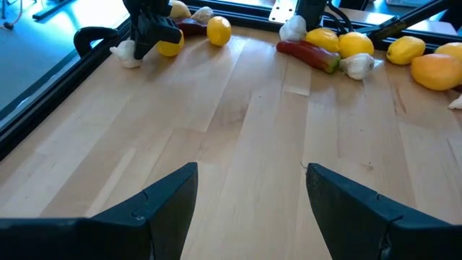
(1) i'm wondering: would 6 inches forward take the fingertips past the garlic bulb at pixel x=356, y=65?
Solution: no
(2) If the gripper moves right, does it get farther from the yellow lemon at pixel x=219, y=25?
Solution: yes
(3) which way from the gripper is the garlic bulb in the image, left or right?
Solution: right
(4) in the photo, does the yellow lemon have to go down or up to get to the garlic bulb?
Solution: down
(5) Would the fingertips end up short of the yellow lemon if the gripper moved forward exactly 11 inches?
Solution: yes
